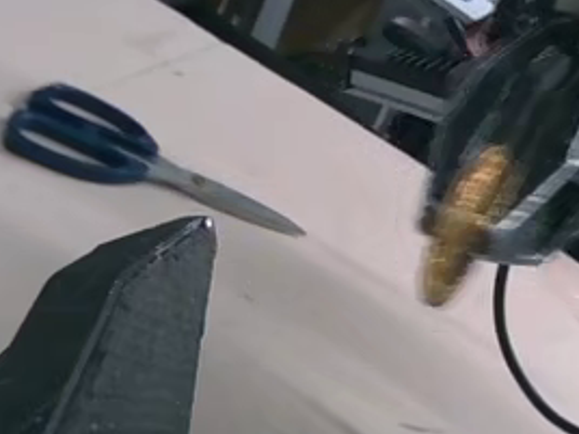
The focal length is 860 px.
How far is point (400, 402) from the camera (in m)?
0.424
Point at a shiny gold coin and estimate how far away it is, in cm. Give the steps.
Location: (476, 204)
Edges: (421, 288), (508, 154)
Apparent span = √((508 - 421)² + (288 - 154)²) = 160 px
True span ≈ 2.4 cm
Depth = focal length × true span / apparent span = 860 × 2.4 / 160 = 12.9 cm
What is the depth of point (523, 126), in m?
0.138
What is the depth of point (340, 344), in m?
0.439
